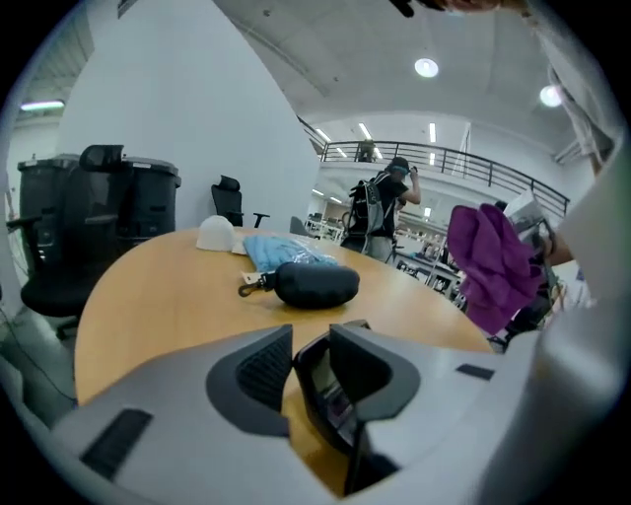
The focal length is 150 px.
> what's the real distance the surface at (284, 216) to the surface at (274, 292)
8.9 ft
> How far do you reckon the surface at (391, 247) is from the surface at (439, 265)?
2.8 ft
> From the camera's point of view, is the surface at (202, 134) more than 7.8 ft away? Reply YES or NO.
NO
> Depth of the surface at (391, 247) from the viewer?
3.7 ft
